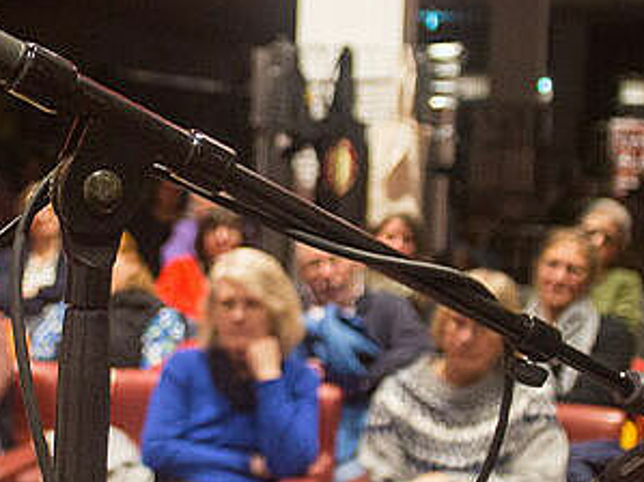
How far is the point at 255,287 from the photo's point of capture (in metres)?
3.66

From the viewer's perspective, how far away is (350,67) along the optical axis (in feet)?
18.8

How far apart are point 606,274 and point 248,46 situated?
49.6 feet

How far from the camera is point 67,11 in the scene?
16.6m

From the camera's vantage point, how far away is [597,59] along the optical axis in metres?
16.4

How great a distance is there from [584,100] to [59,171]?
14.6m

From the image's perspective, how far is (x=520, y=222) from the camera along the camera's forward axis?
7.66 m

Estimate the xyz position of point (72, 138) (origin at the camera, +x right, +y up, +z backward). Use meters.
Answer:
(-0.17, 0.07, -1.06)

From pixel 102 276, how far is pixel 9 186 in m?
8.89

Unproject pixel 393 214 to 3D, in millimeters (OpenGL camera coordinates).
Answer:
(251, 96, -5740)

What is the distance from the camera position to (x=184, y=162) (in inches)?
42.3

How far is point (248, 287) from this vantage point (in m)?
3.66

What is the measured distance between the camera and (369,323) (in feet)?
16.2

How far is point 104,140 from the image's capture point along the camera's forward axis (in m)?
1.06

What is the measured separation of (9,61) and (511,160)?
6.95 metres

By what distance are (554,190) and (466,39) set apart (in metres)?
7.92

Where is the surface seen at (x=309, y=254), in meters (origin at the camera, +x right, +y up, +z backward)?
(-0.05, -0.05, -5.49)
